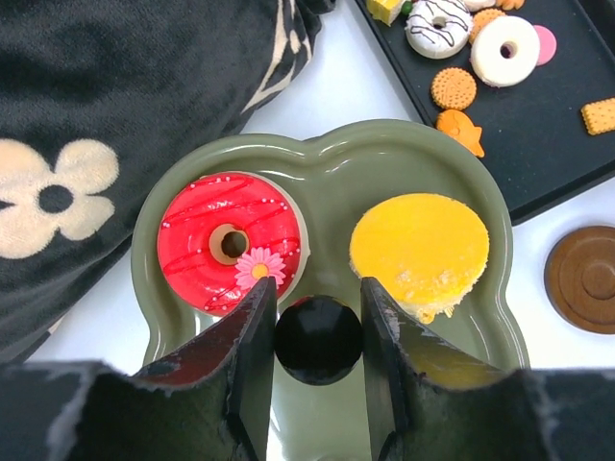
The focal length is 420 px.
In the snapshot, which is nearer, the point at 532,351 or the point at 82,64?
the point at 82,64

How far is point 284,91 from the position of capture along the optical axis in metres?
0.474

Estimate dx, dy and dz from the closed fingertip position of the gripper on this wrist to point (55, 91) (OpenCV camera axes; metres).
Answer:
(-0.156, -0.103, 0.106)

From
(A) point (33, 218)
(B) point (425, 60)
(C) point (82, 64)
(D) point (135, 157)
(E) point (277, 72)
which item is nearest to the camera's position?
(C) point (82, 64)

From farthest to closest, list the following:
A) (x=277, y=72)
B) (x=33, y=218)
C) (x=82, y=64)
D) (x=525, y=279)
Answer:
(x=525, y=279) > (x=277, y=72) > (x=33, y=218) > (x=82, y=64)

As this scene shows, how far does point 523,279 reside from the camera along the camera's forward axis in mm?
421

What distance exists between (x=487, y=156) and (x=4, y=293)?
17.87 inches

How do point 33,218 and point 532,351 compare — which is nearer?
point 33,218

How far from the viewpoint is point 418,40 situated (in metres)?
0.438

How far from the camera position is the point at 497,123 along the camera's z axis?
0.442m

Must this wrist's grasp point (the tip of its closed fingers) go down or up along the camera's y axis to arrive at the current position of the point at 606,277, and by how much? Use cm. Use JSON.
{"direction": "down", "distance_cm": 2.9}

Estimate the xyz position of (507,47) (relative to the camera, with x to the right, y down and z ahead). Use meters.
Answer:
(0.212, -0.194, 0.428)

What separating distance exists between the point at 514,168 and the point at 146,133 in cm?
36.2

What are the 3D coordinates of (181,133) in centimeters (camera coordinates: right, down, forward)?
(-10.2, -7.8, 34.0)

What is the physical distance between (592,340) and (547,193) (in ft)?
0.515

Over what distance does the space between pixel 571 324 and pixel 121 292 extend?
0.477 m

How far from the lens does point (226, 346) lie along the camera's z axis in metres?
0.087

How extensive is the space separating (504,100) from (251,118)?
0.281 metres

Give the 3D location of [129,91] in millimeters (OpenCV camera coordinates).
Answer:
(-118, -92, 281)

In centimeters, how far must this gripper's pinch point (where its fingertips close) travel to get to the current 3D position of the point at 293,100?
36.3

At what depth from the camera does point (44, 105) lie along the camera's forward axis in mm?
255

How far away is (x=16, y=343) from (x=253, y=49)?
1.061ft

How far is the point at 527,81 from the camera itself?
17.49 inches

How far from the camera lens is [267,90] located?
402 mm

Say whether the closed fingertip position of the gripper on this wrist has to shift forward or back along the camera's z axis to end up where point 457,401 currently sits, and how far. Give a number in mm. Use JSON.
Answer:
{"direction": "back", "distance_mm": 117}

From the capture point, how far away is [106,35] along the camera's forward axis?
254 millimetres

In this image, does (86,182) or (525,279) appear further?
(525,279)
